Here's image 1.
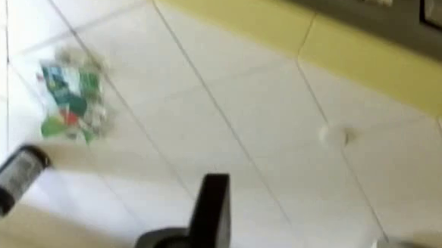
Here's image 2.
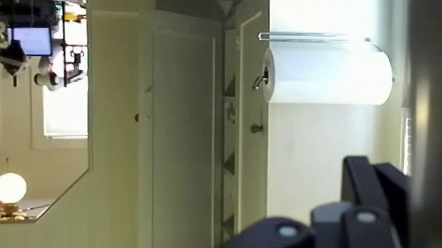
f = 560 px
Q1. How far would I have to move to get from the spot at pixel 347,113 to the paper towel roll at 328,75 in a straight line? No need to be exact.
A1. Approximately 128 millimeters

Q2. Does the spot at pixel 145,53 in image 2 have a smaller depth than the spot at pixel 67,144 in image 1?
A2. Nope

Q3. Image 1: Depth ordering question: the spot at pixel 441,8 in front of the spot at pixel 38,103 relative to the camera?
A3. Yep

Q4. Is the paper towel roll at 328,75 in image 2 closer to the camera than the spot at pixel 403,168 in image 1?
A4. Nope

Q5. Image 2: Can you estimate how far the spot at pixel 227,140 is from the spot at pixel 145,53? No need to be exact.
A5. Approximately 449 millimeters

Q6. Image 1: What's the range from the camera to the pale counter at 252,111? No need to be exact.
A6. Approximately 604 millimeters

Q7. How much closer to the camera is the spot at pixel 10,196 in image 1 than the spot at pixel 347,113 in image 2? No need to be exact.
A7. 635 millimeters

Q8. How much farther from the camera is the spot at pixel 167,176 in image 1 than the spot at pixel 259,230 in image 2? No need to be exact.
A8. 594 millimeters

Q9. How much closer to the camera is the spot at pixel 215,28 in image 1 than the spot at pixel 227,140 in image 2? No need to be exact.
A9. 1600 millimeters

